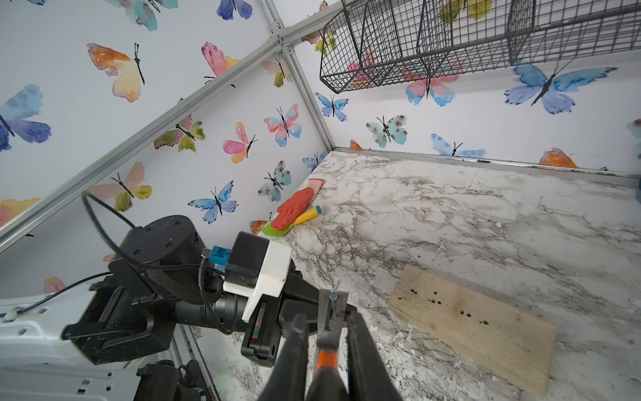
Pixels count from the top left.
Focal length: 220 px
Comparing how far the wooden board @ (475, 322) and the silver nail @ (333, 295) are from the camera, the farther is the wooden board.
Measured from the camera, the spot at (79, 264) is 20.7 in away.
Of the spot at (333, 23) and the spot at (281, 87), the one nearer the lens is the spot at (333, 23).
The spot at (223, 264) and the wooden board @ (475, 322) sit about 13.9 in from each other.
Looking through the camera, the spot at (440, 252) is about 17.7 in away.
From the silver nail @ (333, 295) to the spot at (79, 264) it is 28.3 in.
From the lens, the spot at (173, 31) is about 21.8 in away.
